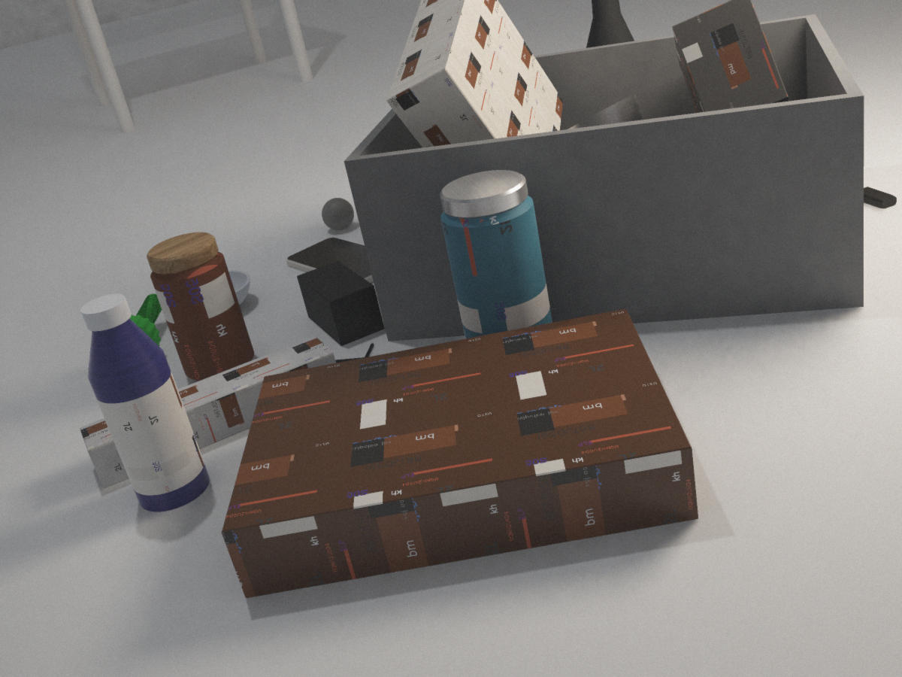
Determine whether the jar at <494, 253> or the bottle at <142, 408> is larger by longest dimension.
A: the bottle B: the jar
A

Estimate the distance that separates the box at <727, 59> and the jar at <494, 253>.
A: 51.0 cm B: 27.6 cm
B

Edge to edge, how wide is the bottle at <142, 408>?
A: 5.1 cm B: 3.6 cm C: 7.4 cm
A

